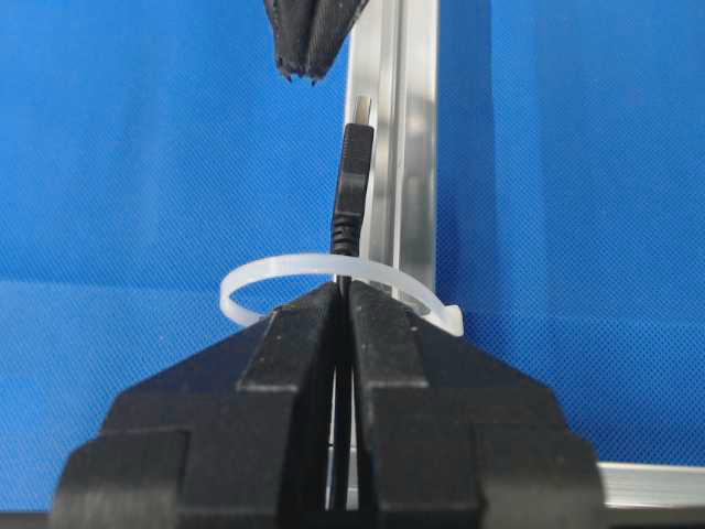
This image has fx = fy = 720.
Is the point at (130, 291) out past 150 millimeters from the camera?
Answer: yes
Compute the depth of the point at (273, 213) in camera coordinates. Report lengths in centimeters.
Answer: approx. 24.6 centimeters
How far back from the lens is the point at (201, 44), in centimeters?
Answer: approx. 27.4 centimeters
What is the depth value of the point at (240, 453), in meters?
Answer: approx. 0.070 meters
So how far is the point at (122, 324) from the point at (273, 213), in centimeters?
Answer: approx. 6.2 centimeters
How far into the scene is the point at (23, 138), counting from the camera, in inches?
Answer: approx. 10.3 inches
